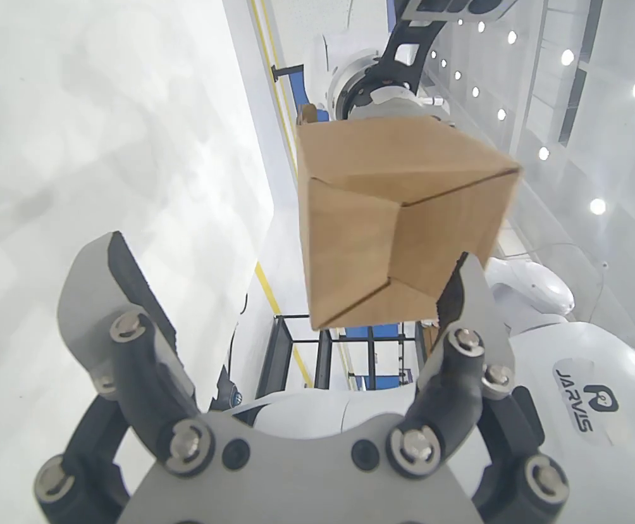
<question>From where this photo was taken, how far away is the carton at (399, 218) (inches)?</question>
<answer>Around 4.7 in.</answer>
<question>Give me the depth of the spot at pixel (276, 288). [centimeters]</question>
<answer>Approximately 247.2 cm.</answer>
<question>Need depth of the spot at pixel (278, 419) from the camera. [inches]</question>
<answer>Estimated at 22.1 in.</answer>
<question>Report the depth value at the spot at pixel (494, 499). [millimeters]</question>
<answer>Depth: 67 mm.</answer>
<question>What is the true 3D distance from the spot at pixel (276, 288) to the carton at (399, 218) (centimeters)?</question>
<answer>That's roughly 239.2 cm.</answer>
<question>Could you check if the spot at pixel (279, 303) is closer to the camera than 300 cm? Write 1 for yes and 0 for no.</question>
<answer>1</answer>
